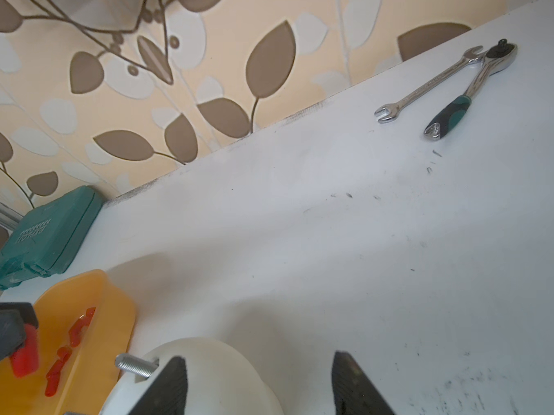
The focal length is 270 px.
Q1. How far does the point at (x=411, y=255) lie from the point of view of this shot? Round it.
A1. The camera is 10 inches from the point at (x=411, y=255).

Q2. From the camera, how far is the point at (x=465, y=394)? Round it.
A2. It's about 7 inches away.

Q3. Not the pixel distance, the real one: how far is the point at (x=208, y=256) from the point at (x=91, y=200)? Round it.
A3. That's roughly 16 inches.

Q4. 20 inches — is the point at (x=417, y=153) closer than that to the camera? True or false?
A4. True

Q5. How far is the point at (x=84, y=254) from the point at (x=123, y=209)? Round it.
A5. Around 4 inches, point to point.

